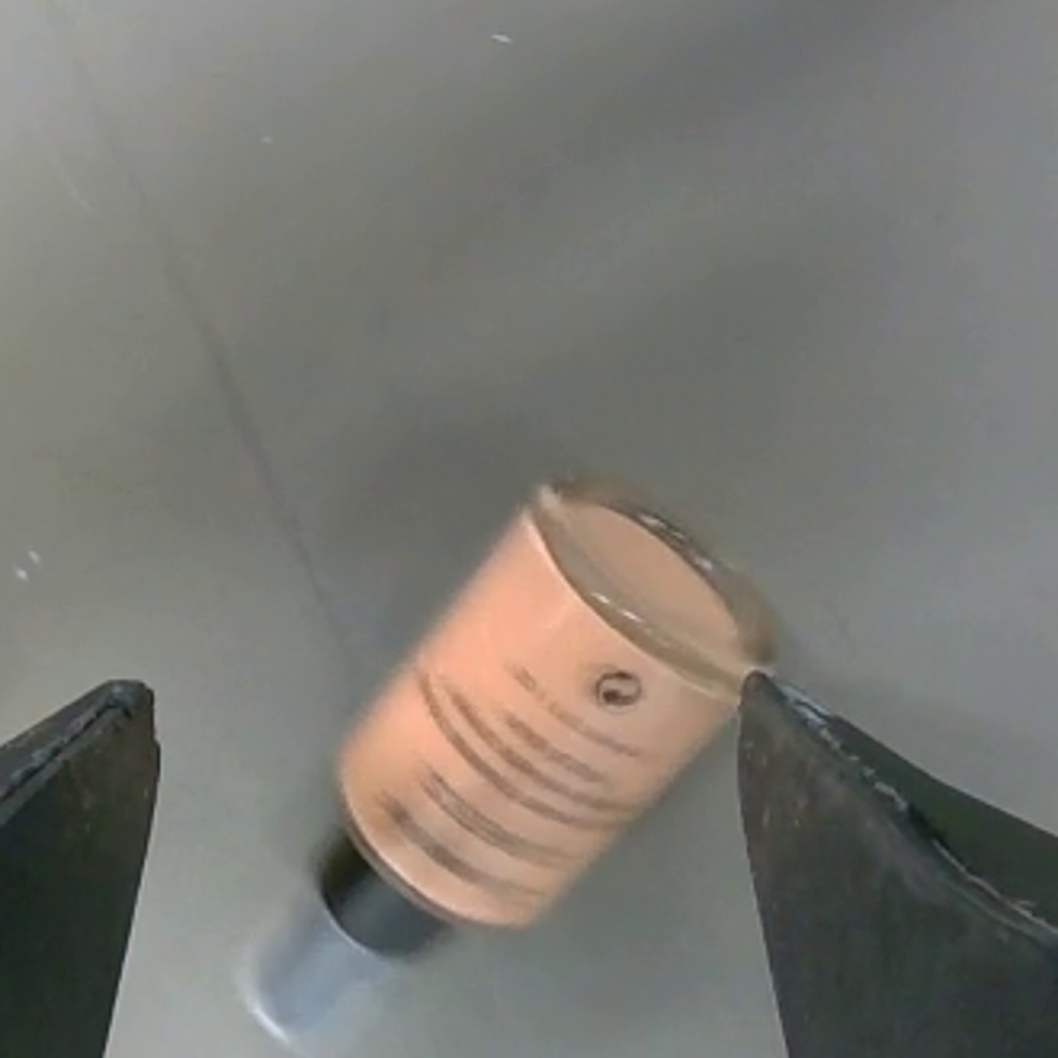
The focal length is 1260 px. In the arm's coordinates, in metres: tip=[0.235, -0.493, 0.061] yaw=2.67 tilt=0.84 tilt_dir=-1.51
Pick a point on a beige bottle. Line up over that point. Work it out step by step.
Beige bottle: pixel (530, 732)
Where the gripper would land: (484, 692)
Gap right in the image ≈ 0.007 m
Gap up in the image ≈ -0.004 m
Image right, in the arm's axes = (cos(yaw), sin(yaw)) = (cos(2.67), sin(2.67)) = (-0.891, 0.454)
Image up, in the arm's axes = (-sin(yaw), cos(yaw)) = (-0.454, -0.891)
Move = gap right · image right + gap up · image up = 0.007 · (-0.891, 0.454) + (-0.004) · (-0.454, -0.891) = (-0.004, 0.007) m
New position = tip + move = (0.235, -0.493) + (-0.004, 0.007) = (0.231, -0.486) m
Distance to move = √((-0.004)² + 0.007²) = 0.008 m
Lined up to begin with (within 0.02 m)? 0.008 < 0.02, so yes
